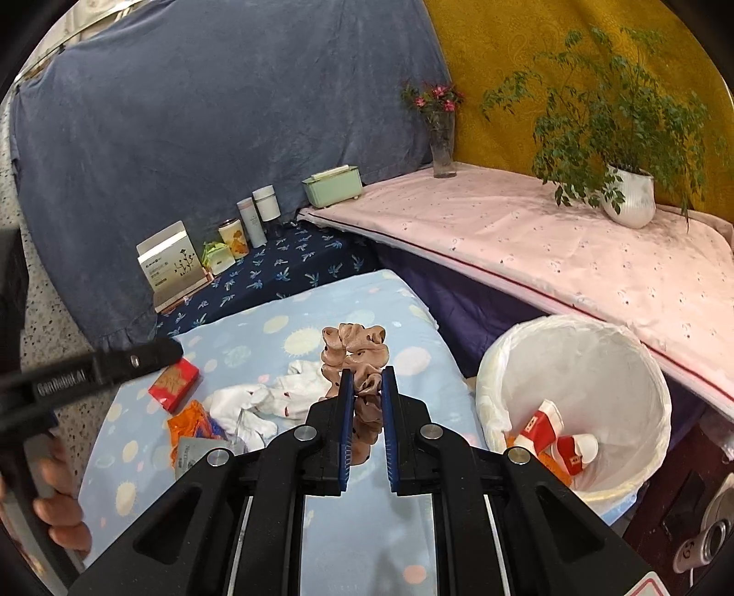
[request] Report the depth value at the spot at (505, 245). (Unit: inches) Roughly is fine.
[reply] Around 18 inches.
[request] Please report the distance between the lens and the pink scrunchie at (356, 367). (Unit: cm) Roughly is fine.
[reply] The camera is 12 centimetres from the pink scrunchie at (356, 367).
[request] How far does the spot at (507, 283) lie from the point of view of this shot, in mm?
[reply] Roughly 412 millimetres.
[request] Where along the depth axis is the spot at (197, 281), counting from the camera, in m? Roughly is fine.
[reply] Somewhere near 0.79 metres.
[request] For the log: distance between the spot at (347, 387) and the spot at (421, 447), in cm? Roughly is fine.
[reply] Close to 4 centimetres.
